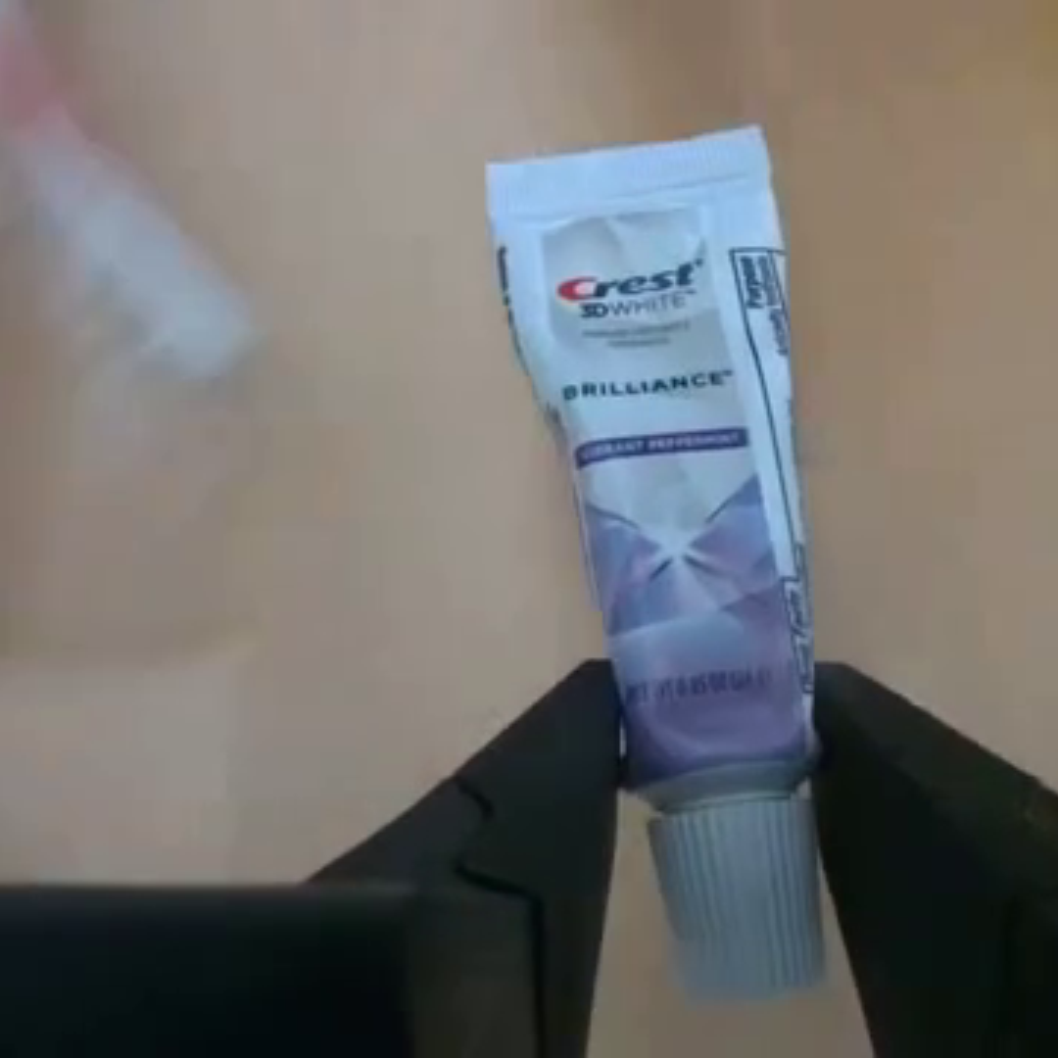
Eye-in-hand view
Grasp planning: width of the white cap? 0.6 in.
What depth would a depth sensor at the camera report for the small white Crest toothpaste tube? 4.1 in.
